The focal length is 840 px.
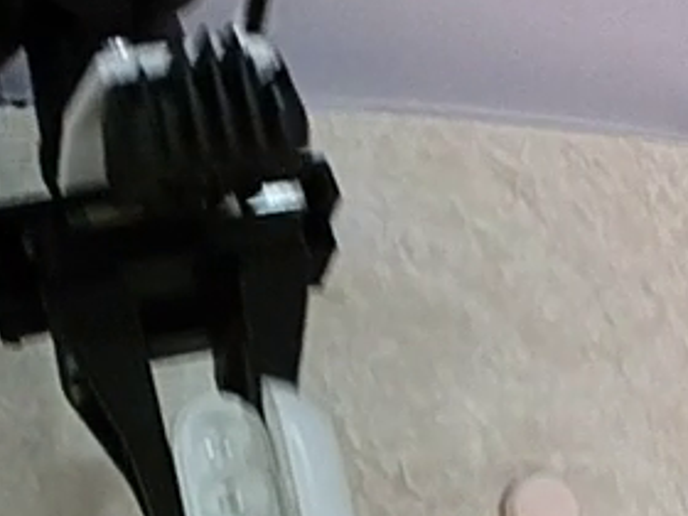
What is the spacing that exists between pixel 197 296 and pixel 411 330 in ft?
1.16

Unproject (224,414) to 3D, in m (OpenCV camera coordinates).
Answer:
(-0.029, 0.038, 0.201)

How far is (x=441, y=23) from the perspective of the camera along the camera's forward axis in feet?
2.27

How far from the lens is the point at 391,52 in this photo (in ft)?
2.32

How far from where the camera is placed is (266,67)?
0.16 m

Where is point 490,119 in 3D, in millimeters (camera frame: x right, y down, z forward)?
(128, -121, 722)

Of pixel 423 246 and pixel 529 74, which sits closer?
pixel 423 246

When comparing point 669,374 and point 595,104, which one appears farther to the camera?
point 595,104

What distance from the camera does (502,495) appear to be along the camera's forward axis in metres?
0.51

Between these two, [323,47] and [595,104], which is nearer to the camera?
[323,47]

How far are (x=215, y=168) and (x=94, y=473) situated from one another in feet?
1.16

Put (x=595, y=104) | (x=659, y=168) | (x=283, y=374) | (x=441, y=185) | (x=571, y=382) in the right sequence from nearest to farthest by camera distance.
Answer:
(x=283, y=374), (x=571, y=382), (x=441, y=185), (x=659, y=168), (x=595, y=104)

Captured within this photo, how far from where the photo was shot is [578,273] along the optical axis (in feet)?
2.10

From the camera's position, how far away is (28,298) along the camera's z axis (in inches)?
8.56

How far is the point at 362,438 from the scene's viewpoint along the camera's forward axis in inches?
20.15

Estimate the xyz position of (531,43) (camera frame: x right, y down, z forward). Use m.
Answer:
(0.170, -0.191, 0.724)

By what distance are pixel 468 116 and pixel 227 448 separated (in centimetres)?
56.1

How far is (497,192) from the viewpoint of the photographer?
0.67m

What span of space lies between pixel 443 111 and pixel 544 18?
0.12 meters

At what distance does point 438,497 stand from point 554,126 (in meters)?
0.43

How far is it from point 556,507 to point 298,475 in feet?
1.18

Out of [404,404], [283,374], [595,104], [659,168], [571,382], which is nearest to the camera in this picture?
[283,374]

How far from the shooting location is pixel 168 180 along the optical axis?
0.498 ft
